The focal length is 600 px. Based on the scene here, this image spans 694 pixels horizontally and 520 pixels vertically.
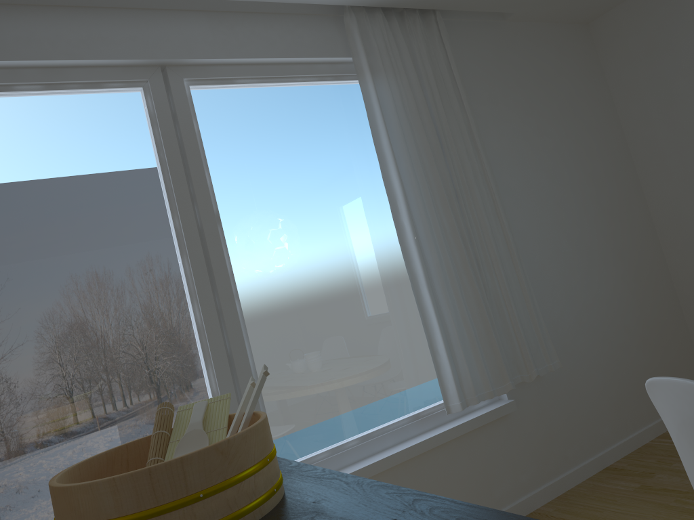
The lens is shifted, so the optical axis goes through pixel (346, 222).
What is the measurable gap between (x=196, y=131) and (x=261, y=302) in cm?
83

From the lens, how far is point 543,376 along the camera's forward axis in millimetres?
3259

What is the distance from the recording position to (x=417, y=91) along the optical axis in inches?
126

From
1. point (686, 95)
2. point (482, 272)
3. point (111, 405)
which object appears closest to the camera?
point (111, 405)

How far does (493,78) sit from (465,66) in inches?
8.5

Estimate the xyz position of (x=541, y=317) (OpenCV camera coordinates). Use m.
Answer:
(1.05, 0.52, 3.26)

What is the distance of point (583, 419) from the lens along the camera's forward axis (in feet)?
10.9

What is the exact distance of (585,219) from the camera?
3.74 meters

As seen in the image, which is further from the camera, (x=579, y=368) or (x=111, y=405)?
(x=579, y=368)

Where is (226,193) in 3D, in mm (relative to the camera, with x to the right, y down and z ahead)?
(-547, -128, 2713)

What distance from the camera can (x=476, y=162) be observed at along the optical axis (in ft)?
10.9

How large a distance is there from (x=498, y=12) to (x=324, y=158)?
1665 mm

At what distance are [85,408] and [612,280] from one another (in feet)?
9.97

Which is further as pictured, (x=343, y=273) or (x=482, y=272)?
(x=482, y=272)

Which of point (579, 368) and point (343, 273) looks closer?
point (343, 273)

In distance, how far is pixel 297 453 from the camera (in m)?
2.59

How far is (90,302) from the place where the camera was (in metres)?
2.33

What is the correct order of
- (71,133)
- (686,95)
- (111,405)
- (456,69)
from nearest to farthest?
(111,405) → (71,133) → (456,69) → (686,95)

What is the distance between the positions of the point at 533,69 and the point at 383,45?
1.22 metres

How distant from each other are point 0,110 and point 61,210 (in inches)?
17.9

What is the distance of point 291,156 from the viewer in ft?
9.60

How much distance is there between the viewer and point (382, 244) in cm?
306

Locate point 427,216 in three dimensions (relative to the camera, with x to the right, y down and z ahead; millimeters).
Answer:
(403, -29, 3008)
